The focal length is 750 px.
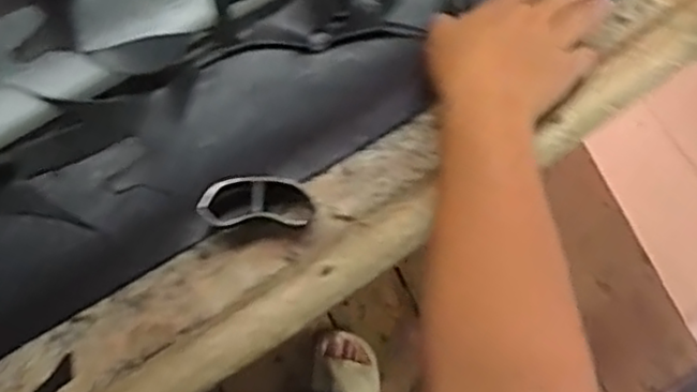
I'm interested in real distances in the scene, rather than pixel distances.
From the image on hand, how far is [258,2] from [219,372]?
0.917ft

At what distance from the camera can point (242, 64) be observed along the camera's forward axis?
57.9 cm

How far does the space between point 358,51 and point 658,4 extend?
9.66 inches

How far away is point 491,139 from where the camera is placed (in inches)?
18.48

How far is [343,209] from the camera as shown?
555 mm

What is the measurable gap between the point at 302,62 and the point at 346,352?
87.9 cm

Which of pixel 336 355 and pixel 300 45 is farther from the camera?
pixel 336 355

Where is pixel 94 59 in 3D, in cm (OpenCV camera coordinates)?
(-18.8, -10.1, 54.2)

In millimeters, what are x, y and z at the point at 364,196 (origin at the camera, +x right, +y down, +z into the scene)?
(11, 0, 562)

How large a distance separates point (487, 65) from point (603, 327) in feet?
3.77

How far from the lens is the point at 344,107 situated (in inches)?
22.39

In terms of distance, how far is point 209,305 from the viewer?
528 mm

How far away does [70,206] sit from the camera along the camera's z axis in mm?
537

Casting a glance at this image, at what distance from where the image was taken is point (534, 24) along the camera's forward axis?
0.53m

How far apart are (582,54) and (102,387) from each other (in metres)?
0.40

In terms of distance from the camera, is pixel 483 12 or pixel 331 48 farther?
pixel 331 48

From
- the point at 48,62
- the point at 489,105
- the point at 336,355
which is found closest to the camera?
the point at 489,105

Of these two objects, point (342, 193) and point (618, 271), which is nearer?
point (342, 193)

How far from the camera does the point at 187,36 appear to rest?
0.56 meters

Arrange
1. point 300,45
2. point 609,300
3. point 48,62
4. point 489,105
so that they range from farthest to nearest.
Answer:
1. point 609,300
2. point 300,45
3. point 48,62
4. point 489,105

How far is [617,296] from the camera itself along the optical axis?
1.51m

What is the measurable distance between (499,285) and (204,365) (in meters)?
0.19

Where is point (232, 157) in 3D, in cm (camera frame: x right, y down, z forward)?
(-8.7, -2.8, 56.0)
